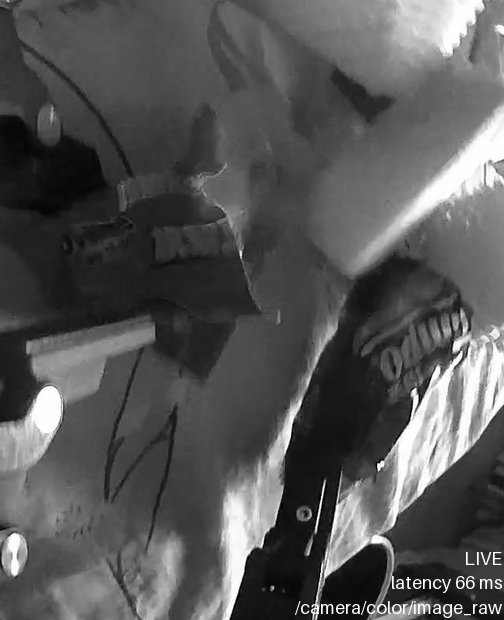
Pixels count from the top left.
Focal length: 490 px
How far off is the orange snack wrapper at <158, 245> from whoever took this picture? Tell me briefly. 9.6 centimetres from the camera.
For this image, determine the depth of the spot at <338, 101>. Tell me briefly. It's about 18.1 centimetres away.
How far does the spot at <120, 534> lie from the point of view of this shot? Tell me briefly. 15.4 centimetres from the camera.
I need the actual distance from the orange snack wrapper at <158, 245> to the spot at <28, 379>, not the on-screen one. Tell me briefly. I get 3.7 centimetres.
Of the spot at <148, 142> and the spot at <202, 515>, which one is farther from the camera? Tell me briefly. The spot at <202, 515>.
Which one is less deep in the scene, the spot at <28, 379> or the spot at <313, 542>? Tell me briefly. The spot at <28, 379>, I think.
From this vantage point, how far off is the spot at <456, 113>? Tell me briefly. Its depth is about 12.5 centimetres.
